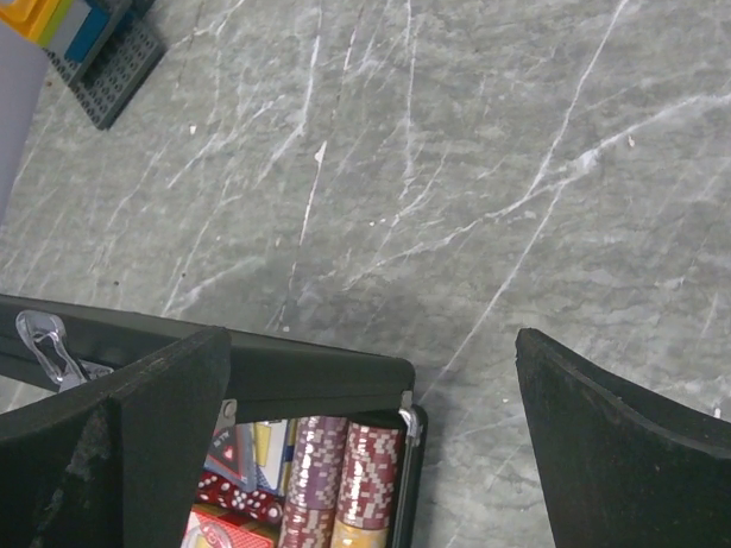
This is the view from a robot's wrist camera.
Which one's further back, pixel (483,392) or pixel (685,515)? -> pixel (483,392)
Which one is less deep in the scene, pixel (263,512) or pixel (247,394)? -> pixel (247,394)
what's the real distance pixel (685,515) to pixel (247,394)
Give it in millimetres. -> 180 mm
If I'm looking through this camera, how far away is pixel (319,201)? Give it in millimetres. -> 471 mm
